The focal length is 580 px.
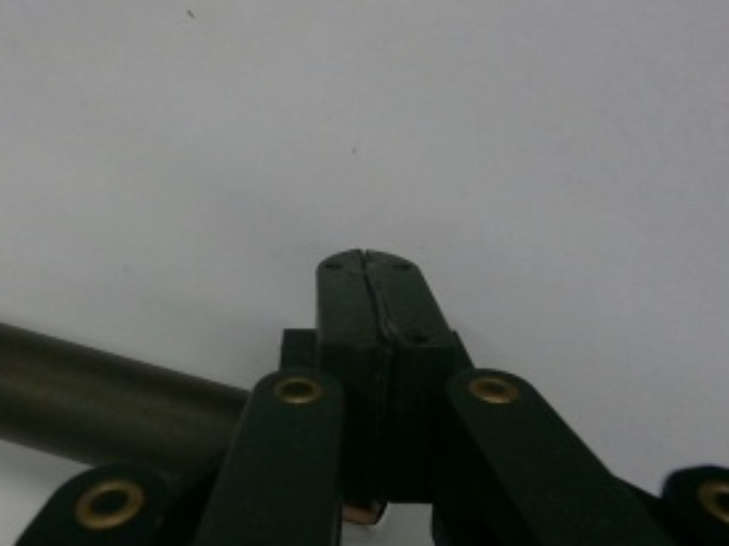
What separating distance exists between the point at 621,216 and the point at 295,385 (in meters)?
0.115

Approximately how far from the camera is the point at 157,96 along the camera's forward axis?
0.142 meters

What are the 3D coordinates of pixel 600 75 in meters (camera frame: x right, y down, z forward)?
(0.070, -0.059, 0.178)

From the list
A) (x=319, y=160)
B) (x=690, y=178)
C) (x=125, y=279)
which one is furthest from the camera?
(x=690, y=178)

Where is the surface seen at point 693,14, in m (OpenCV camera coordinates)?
(0.110, -0.087, 0.202)

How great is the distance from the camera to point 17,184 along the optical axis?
123 millimetres

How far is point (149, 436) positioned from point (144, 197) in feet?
0.227

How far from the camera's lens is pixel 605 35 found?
18.8 cm

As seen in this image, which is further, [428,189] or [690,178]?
[690,178]

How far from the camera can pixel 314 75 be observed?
0.509ft

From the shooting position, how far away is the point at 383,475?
0.080 m

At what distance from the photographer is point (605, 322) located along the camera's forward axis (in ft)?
0.454

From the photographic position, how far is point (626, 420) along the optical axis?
0.420 feet

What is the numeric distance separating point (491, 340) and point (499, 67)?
86 mm

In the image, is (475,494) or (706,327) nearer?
(475,494)

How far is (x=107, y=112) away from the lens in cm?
13.7

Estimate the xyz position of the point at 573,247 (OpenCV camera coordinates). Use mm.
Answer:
(51, -6, 146)

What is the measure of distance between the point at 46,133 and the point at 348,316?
0.096m

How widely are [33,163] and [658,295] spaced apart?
151mm

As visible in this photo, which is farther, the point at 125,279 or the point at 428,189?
the point at 428,189

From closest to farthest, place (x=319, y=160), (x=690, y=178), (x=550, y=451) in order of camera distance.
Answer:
1. (x=550, y=451)
2. (x=319, y=160)
3. (x=690, y=178)

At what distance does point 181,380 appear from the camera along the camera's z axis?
0.080 m

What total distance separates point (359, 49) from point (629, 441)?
4.72 inches
